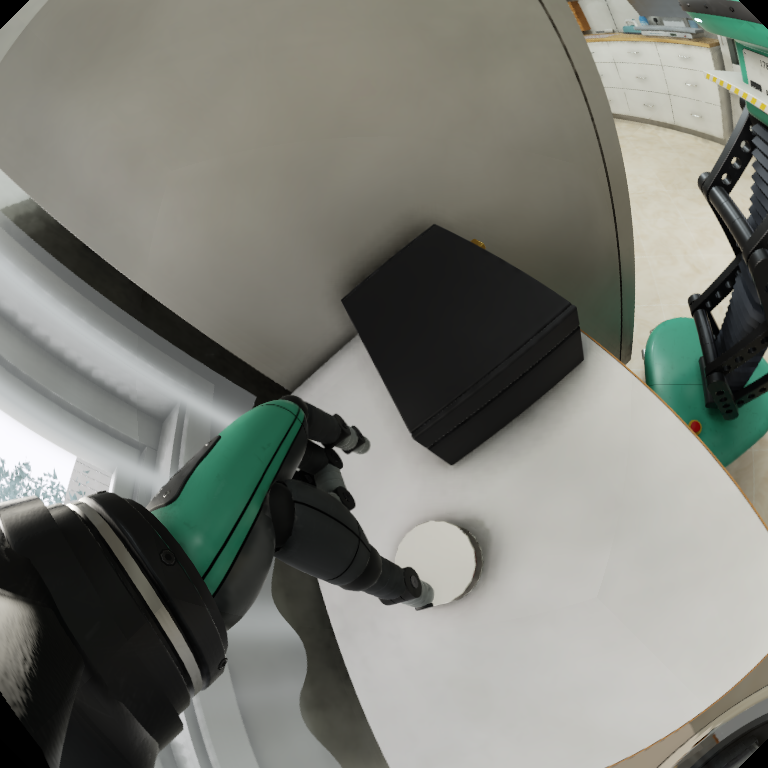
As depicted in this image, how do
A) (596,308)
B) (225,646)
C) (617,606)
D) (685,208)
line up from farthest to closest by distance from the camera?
(685,208)
(596,308)
(617,606)
(225,646)

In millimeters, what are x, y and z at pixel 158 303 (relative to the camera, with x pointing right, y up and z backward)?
(-493, 176, -551)

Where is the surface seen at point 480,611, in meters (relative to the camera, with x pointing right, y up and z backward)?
(0.076, -0.180, -0.196)

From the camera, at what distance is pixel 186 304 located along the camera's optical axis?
13.62 inches

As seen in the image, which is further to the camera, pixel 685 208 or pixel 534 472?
pixel 685 208

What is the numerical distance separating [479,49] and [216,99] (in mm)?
338

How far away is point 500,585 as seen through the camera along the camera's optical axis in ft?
0.654

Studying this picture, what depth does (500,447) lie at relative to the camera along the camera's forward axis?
0.261 m

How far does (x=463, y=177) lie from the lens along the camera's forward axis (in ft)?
1.189

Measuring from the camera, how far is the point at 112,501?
5.0 centimetres

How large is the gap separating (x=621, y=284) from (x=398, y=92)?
711 millimetres

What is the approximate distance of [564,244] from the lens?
1.613 feet

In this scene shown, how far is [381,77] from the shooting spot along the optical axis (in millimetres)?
245

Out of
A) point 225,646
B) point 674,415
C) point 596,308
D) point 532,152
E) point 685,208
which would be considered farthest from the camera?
point 685,208

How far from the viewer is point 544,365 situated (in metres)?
0.228

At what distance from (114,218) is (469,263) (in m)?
0.413

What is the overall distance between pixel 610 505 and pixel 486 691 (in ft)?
0.576

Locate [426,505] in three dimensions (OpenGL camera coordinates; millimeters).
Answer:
(39, -112, -273)

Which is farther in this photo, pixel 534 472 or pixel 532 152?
pixel 532 152

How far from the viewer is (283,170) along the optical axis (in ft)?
0.954

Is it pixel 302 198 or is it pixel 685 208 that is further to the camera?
pixel 685 208

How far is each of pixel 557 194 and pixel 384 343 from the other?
43.0cm

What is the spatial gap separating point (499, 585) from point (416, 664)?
4.08 inches
